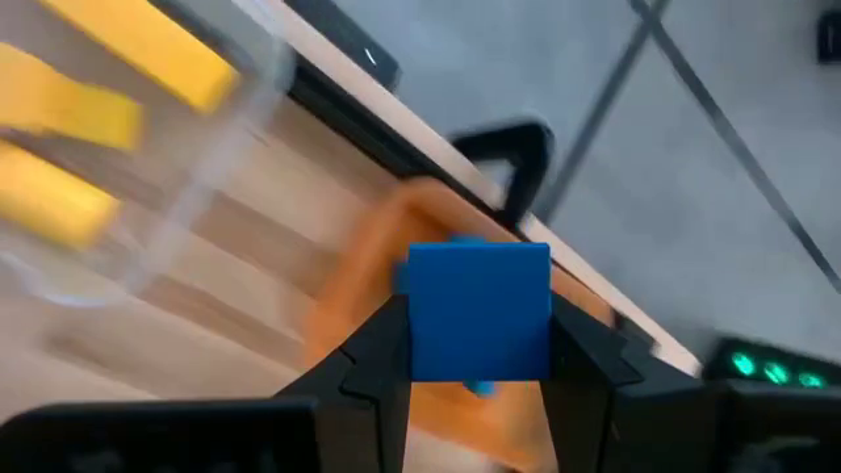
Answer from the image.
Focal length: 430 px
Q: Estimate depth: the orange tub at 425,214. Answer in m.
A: 0.296 m.
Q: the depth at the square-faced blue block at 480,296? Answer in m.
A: 0.093 m.
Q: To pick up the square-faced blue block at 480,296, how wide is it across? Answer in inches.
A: 1.2 in.
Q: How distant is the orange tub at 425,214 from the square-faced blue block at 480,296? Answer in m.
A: 0.205 m.
